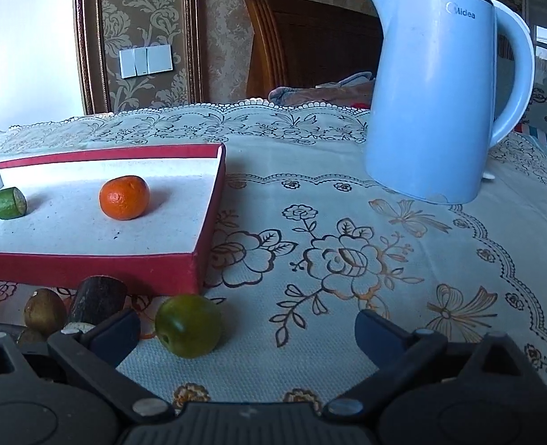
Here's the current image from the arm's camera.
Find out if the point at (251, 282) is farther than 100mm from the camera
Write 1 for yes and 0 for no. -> 1
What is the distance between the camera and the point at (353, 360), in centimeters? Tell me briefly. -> The range from the camera to the point at (353, 360) is 16.6cm.
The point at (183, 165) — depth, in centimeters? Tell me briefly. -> In this image, the depth of the point at (183, 165) is roughly 34.9cm.
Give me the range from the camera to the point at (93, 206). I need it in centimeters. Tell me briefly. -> From the viewpoint of this photo, the point at (93, 206) is 29.3cm away.
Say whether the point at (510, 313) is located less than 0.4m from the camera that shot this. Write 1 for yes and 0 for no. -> 1
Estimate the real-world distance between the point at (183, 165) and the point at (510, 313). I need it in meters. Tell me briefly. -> The real-world distance between the point at (183, 165) and the point at (510, 313) is approximately 0.337m.
